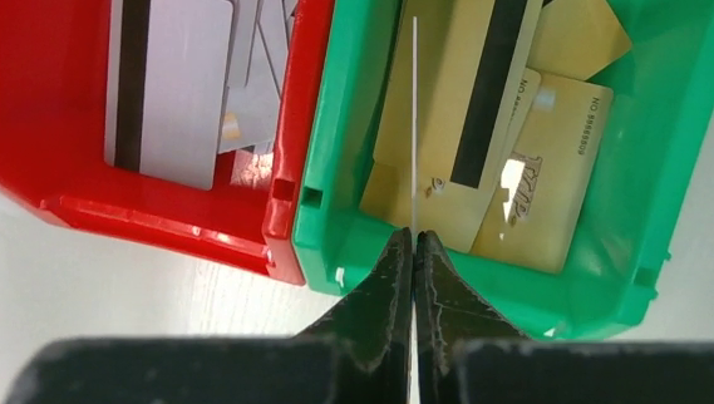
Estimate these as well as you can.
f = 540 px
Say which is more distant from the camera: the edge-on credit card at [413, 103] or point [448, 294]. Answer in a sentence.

Of the pair the edge-on credit card at [413, 103] and point [448, 294], the one farther out is the edge-on credit card at [413, 103].

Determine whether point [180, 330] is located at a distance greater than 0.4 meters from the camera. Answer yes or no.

no

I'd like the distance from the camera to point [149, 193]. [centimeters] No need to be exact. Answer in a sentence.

The distance from the camera to point [149, 193] is 25 centimeters.

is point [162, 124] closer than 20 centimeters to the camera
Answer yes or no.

no

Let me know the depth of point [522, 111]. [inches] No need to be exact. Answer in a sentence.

The camera is separated from point [522, 111] by 9 inches.

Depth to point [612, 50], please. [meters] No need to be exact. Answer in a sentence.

In this image, the depth of point [612, 50] is roughly 0.21 meters.

